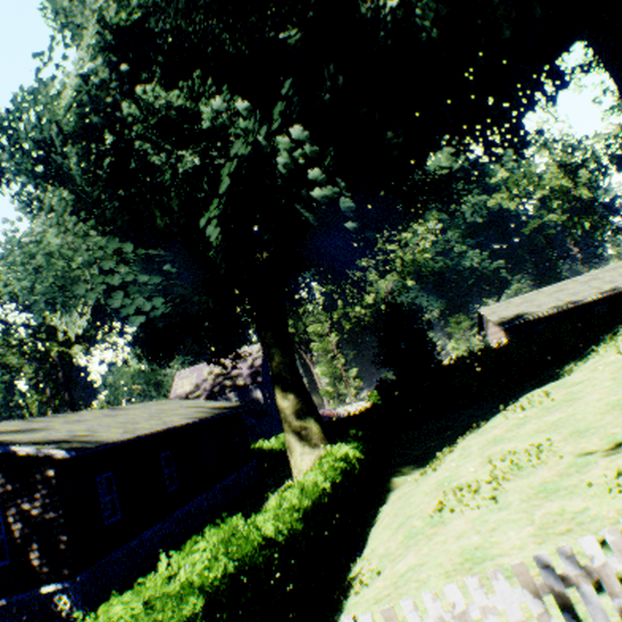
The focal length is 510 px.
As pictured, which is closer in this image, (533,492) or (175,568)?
(175,568)

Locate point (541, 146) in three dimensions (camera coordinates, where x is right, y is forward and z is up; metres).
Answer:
(23.91, 55.45, 17.67)

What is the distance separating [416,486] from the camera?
1389cm

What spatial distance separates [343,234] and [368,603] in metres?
9.41

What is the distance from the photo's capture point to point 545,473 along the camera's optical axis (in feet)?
32.6

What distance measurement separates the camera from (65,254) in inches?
864

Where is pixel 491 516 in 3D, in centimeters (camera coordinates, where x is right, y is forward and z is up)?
(289, 924, -334)

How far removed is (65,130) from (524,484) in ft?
51.4

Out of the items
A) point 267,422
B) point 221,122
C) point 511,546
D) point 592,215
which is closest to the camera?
point 511,546

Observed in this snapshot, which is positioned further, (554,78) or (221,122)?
(554,78)

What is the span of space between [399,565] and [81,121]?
15.4m

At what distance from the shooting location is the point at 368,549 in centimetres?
1219

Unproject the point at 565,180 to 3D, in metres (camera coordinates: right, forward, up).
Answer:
(27.23, 57.91, 14.64)

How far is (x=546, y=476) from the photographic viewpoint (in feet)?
32.0

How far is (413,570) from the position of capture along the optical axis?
8.83 meters

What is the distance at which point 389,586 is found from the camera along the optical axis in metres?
8.91

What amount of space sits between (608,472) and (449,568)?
3.02 metres

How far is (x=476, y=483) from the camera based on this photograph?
10.7 meters

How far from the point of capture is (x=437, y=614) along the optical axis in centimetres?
474

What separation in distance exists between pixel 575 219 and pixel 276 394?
51.3m

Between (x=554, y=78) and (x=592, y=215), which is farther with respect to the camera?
(x=592, y=215)

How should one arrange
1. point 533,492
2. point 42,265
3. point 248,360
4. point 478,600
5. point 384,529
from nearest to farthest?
point 478,600 < point 533,492 < point 384,529 < point 42,265 < point 248,360

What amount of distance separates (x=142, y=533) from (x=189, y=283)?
9.47 meters
